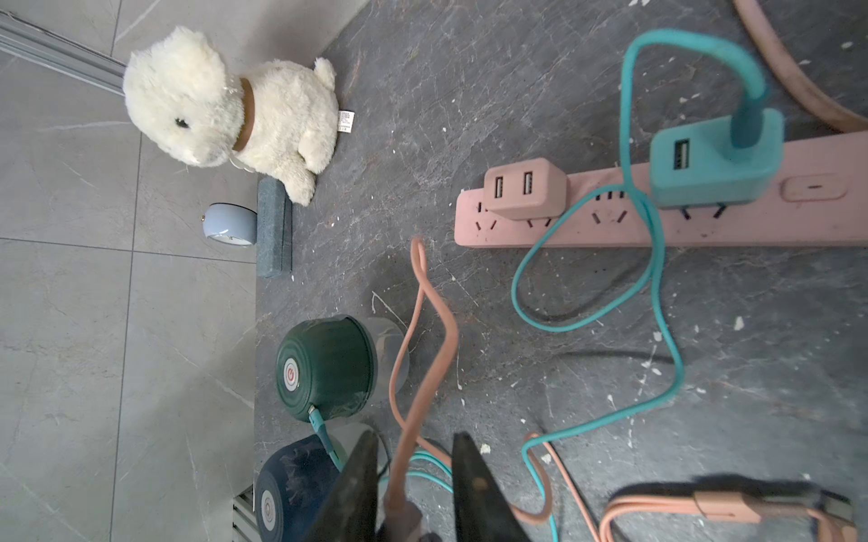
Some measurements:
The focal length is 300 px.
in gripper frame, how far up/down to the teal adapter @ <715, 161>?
up by 7.0 cm
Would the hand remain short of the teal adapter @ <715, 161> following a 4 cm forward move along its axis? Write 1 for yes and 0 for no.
1
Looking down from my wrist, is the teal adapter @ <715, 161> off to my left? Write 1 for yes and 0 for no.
0
